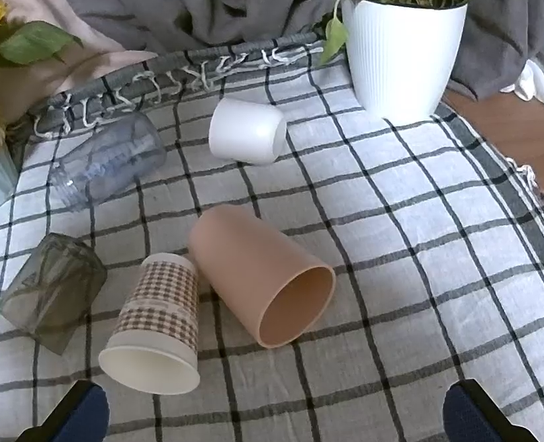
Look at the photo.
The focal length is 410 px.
1. Give me the difference in range between the spot at column 437, row 187 and the pink cup located at column 261, row 284, the first being farther. (in m) Reply in plain English.
The spot at column 437, row 187 is more remote from the camera than the pink cup located at column 261, row 284 by 0.125 m.
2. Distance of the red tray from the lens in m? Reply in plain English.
No red tray in view, so I can't say.
3. The white plant pot located at column 404, row 55 to the spot at column 14, row 253, how far in m? Reply in plain English.
The direct distance between the white plant pot located at column 404, row 55 and the spot at column 14, row 253 works out to 0.483 m.
4. At which pixel can you see the checked cloth, and how far away, in m?
column 334, row 407, 0.269 m
